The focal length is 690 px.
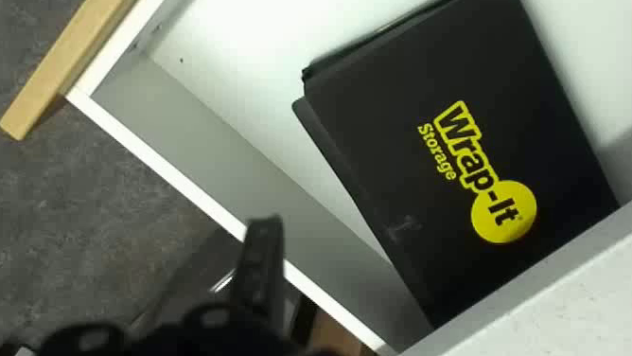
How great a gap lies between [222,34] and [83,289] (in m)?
1.279

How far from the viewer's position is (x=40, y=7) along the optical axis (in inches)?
51.97

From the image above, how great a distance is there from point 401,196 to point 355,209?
0.236ft

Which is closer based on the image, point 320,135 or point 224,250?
point 320,135

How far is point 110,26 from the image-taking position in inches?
16.90

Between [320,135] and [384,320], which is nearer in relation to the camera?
[320,135]

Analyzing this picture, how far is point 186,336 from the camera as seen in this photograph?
11.3 cm

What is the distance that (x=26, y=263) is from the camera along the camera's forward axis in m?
1.651

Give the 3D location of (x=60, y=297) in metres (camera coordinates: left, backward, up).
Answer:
(0.612, -1.687, -0.286)

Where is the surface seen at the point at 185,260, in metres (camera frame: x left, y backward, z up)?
(0.289, -1.558, -0.184)

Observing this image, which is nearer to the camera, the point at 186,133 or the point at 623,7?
the point at 623,7

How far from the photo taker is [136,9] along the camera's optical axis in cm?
43.3

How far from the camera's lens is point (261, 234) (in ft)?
0.488

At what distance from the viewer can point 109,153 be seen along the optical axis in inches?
57.31

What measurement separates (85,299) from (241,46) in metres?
1.304

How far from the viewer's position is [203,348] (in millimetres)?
110

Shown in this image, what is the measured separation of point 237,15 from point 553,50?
234 mm

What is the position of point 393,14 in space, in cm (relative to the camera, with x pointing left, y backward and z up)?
(-5.6, -50.1, 11.9)

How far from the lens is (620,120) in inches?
20.23

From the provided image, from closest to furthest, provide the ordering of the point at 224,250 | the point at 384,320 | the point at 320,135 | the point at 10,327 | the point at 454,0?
the point at 454,0, the point at 320,135, the point at 384,320, the point at 224,250, the point at 10,327

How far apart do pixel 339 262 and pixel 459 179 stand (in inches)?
4.88

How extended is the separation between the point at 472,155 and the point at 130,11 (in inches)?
10.03

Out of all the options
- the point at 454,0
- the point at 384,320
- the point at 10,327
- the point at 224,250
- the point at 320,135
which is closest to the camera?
the point at 454,0
